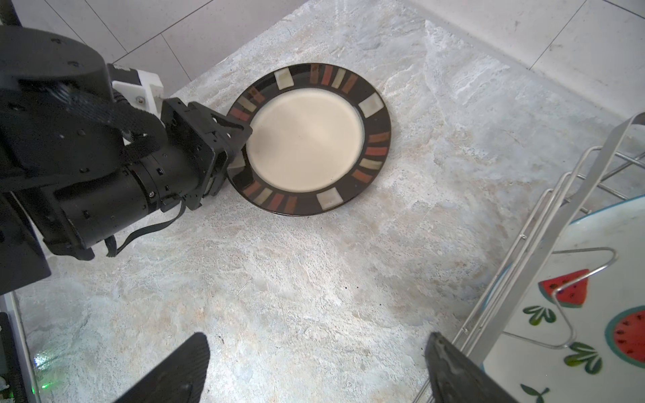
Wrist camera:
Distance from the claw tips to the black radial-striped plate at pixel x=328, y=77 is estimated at 32.9 cm.
